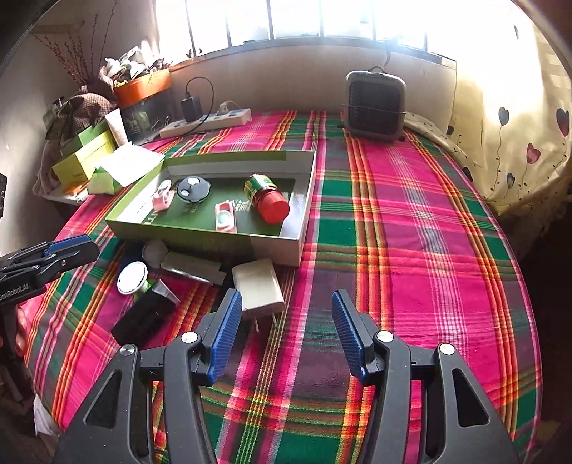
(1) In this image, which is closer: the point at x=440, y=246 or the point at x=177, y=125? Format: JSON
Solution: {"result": "point at x=440, y=246"}
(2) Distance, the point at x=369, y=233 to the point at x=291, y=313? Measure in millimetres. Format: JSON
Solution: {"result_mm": 110}
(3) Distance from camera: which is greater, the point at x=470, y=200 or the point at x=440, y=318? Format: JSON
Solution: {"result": "point at x=470, y=200"}
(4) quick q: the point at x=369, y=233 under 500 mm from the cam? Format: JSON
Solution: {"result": true}
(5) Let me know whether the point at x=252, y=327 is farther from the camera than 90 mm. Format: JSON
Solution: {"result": true}
